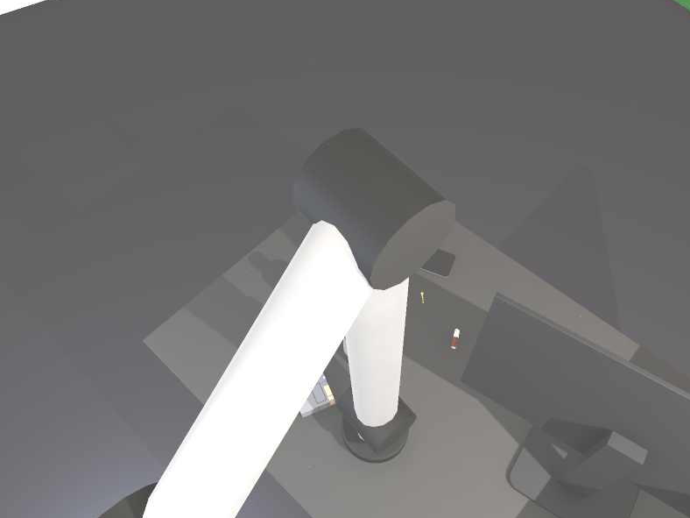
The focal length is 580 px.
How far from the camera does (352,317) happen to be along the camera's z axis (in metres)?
0.524

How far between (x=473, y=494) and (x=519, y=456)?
120 mm

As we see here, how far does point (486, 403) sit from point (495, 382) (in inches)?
8.42

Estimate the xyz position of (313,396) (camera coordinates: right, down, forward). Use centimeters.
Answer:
(-6.4, 28.4, 119.9)

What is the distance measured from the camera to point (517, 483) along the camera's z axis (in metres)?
1.117

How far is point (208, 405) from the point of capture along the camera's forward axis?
52.9 centimetres

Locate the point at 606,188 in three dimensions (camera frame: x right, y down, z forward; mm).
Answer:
(1108, -297, 2457)

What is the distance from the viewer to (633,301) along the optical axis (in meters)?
2.167

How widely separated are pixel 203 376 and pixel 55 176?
1735mm

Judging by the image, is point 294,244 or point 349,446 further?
point 294,244

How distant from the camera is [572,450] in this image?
114.8 centimetres

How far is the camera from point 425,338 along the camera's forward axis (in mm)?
1294

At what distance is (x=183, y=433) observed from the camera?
1932 millimetres

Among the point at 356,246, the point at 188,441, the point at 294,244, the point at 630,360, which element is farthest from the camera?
the point at 294,244

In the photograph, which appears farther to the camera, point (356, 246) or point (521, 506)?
point (521, 506)

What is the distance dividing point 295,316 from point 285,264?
910 mm

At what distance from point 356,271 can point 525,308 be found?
392mm

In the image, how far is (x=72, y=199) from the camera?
2482 mm

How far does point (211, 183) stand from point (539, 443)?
5.928ft

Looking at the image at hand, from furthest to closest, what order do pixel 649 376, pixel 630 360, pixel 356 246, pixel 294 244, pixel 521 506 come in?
pixel 294 244 > pixel 630 360 > pixel 521 506 > pixel 649 376 > pixel 356 246

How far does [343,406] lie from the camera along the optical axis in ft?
3.520

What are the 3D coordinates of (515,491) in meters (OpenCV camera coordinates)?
(0.328, 0.447, 1.119)
